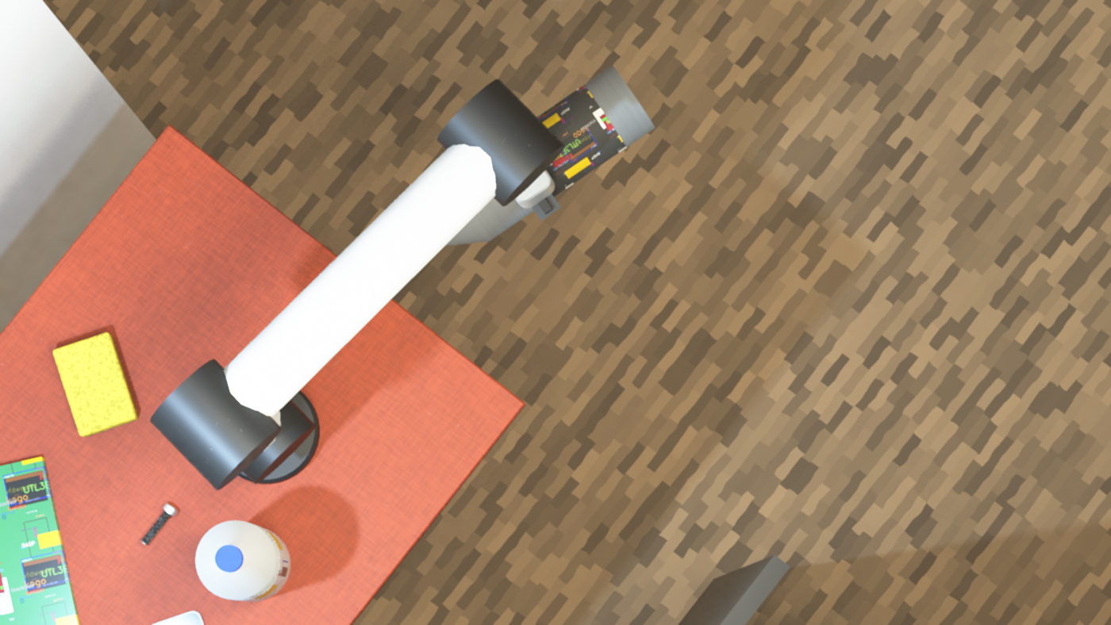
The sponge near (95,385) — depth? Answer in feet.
Roughly 13.7 feet.
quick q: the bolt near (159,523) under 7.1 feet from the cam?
No.
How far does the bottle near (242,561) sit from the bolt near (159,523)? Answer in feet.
Roughly 1.0 feet.
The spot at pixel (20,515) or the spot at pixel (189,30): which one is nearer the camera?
The spot at pixel (20,515).
